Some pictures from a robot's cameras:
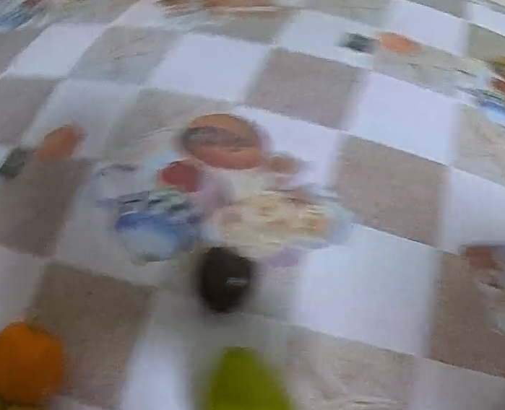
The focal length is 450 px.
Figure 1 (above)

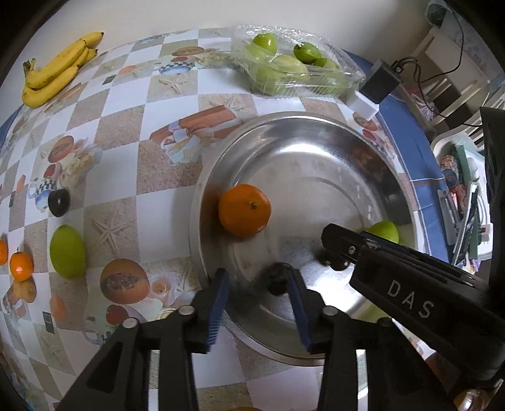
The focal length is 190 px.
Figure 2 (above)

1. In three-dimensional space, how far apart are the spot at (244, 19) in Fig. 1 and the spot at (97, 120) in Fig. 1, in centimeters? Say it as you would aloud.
thirteen centimetres
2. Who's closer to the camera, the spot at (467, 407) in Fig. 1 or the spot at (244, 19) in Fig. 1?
the spot at (467, 407) in Fig. 1
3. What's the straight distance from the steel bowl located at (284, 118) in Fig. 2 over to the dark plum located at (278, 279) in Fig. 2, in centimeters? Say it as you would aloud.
fourteen centimetres
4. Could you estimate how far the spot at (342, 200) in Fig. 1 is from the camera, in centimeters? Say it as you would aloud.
twenty-three centimetres
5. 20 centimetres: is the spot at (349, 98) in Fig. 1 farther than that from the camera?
yes
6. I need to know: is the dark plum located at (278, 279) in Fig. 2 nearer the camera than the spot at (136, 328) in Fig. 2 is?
no
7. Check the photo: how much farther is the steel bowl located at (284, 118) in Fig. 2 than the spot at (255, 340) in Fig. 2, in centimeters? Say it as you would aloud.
five centimetres
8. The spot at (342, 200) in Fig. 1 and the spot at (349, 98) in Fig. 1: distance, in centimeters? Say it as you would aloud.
eight centimetres
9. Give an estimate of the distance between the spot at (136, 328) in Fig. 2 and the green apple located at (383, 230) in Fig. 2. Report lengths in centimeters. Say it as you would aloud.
twenty centimetres
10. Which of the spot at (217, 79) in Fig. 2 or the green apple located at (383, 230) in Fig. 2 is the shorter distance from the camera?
the green apple located at (383, 230) in Fig. 2
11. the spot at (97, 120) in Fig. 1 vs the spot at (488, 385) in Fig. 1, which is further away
the spot at (97, 120) in Fig. 1
